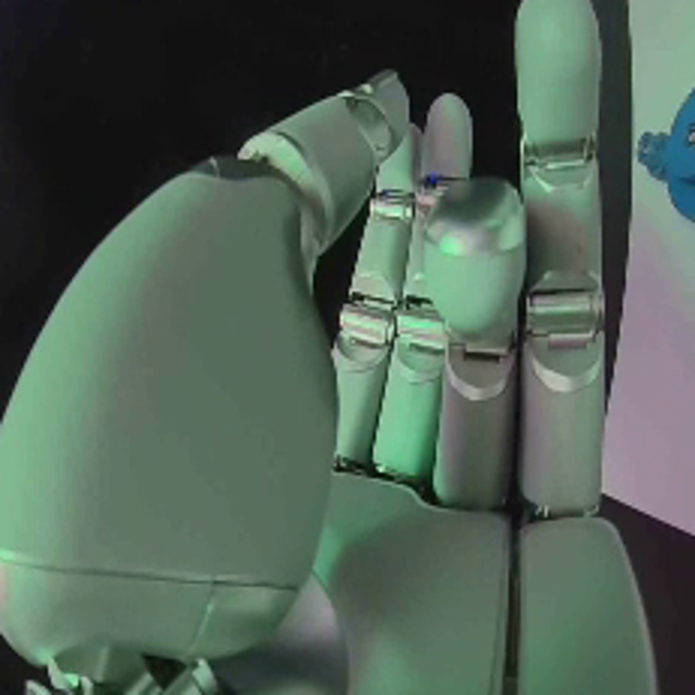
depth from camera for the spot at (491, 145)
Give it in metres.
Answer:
0.508 m
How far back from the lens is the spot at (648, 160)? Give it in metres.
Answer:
0.189 m
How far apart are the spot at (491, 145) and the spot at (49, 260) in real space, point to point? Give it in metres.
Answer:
0.714 m
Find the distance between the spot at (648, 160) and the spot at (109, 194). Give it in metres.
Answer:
0.676 m
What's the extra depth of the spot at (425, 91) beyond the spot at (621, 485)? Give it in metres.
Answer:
0.312 m
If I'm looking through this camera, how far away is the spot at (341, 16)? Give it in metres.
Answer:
0.530 m
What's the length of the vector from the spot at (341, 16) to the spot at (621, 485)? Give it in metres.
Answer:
0.585 m
